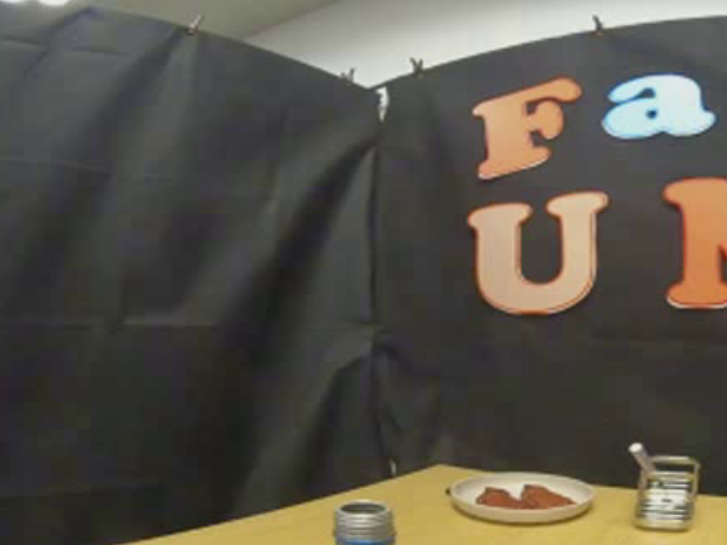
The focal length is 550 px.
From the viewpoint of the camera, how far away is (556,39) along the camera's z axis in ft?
4.065

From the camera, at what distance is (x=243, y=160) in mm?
1287

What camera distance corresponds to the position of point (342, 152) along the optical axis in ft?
4.916

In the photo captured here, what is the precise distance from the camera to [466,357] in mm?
1269

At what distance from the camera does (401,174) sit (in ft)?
4.975

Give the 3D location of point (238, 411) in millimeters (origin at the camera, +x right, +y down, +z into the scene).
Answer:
(-291, 342, 1186)

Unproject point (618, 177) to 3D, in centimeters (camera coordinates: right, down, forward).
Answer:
(51.2, -24.9, 105.3)

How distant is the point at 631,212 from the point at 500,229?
0.325 meters

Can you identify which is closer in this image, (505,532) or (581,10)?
(505,532)

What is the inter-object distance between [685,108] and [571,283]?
1.658 ft

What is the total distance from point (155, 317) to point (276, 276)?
1.073 feet

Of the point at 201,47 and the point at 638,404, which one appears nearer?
the point at 638,404

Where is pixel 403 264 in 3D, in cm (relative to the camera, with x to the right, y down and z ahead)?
(10.3, -2.4, 146.2)

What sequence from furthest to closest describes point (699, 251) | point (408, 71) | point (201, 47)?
point (408, 71), point (201, 47), point (699, 251)

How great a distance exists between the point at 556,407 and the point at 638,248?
0.421m

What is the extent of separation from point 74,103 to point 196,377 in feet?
2.449

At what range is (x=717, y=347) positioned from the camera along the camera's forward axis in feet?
2.728

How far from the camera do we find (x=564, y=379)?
106.5cm

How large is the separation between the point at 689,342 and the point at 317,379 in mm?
854

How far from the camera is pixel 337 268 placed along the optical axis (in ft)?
4.724

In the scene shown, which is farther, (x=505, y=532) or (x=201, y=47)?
(x=201, y=47)

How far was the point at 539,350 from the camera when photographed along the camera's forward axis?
1.126 metres

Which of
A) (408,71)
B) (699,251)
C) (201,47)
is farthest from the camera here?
(408,71)
